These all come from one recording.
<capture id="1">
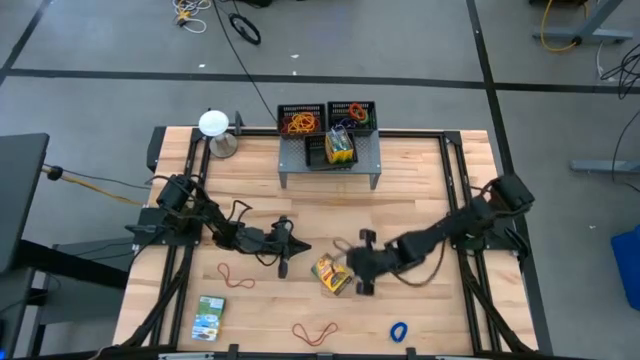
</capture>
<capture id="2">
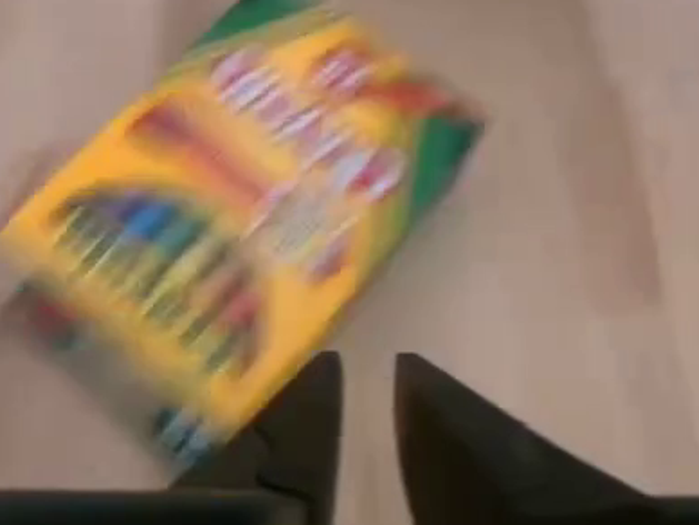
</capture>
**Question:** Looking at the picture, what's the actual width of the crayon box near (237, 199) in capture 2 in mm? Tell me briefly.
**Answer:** Looks like 73 millimeters.

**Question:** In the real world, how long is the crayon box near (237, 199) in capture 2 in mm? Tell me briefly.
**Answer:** It measures roughly 118 millimeters.

